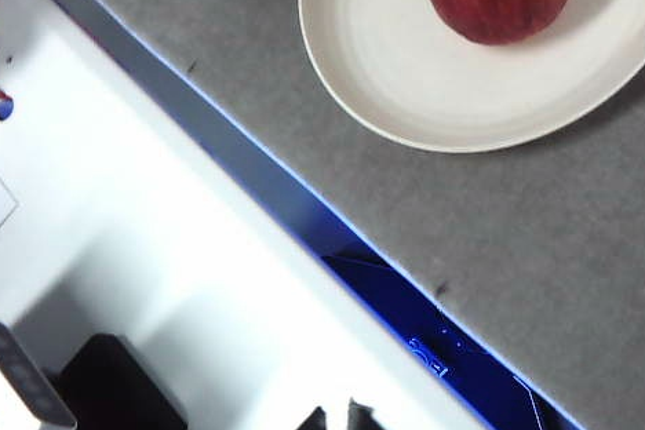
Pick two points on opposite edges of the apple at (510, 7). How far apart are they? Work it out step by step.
Physical size ≈ 6.0 cm
Opposite edges: (434, 7), (562, 7)
Apparent size = 562 - 434 = 128 px
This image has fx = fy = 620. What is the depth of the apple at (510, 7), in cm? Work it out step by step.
Depth = focal length · physical size / apparent size = 620 · 6.0 / 128 = 29.1 cm
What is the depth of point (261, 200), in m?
0.378
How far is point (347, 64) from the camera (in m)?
0.360
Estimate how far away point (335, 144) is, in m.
0.360
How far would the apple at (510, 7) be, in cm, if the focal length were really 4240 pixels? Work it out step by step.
Depth = focal length · physical size / apparent size = 4240 · 6.0 / 128 = 198.8 cm
